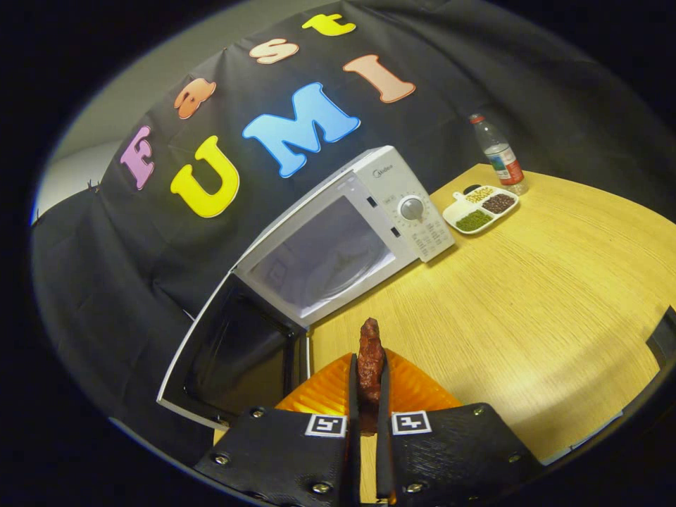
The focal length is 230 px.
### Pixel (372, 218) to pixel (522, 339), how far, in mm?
317 mm.

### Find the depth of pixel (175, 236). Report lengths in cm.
82.6 cm.

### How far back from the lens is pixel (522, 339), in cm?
18.8 cm.

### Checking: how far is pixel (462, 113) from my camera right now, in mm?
608 mm.

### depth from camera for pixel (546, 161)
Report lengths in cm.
43.4 cm.

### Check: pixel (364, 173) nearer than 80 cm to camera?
Yes.

